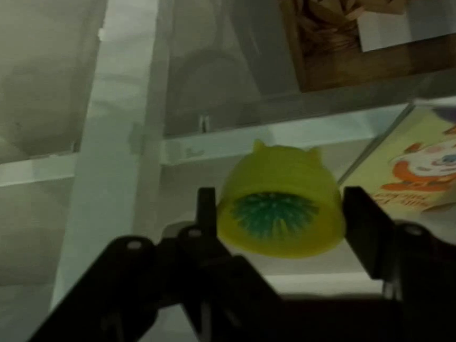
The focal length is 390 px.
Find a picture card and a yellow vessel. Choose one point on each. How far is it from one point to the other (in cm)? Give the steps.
Picture card: at (447, 158), depth ≈ 23.2 cm
Yellow vessel: at (279, 176), depth ≈ 15.7 cm
Offset across the image ≈ 11.4 cm
Depth offset = 23.2 - 15.7 = 7.5 cm
Straight-line distance = √(offset across the image² + depth offset²) = √(11.4² + 7.5²) = 13.6 cm
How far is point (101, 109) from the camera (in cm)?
25.5
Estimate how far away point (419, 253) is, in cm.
10.6
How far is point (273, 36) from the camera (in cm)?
53.2
